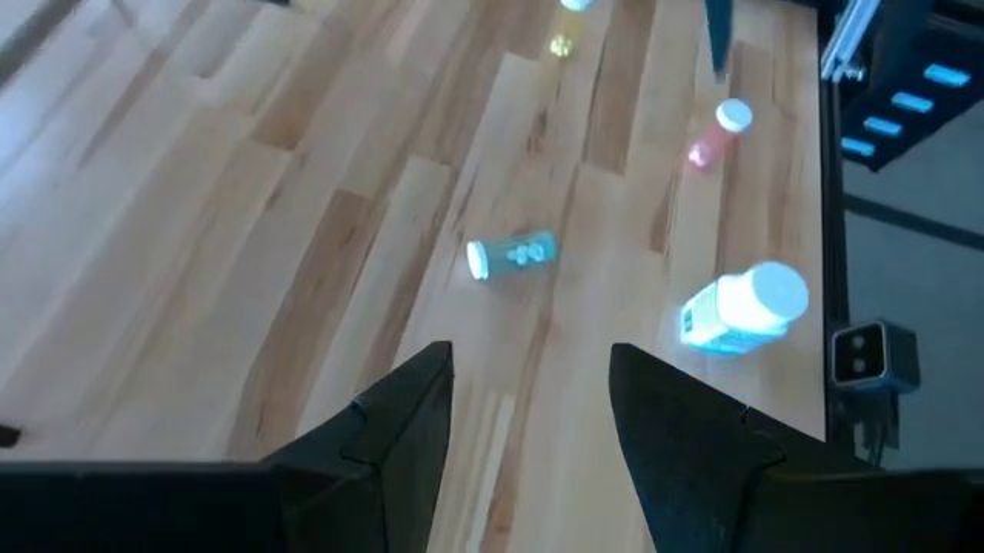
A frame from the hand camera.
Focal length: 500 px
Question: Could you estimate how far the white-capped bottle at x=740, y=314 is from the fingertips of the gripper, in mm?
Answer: about 255 mm

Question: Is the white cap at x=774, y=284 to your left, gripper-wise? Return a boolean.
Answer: false

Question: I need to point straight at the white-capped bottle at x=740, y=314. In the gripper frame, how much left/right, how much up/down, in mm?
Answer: 146 mm right / 73 mm down

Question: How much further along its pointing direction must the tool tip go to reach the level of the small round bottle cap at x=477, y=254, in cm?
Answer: about 25.2 cm

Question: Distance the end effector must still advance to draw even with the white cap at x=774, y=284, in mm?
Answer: about 193 mm

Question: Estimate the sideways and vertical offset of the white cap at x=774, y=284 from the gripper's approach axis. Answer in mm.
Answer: 162 mm right / 52 mm down

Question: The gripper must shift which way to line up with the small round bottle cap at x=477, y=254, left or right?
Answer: left

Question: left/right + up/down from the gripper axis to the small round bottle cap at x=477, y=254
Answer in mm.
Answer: 24 mm left / 51 mm down

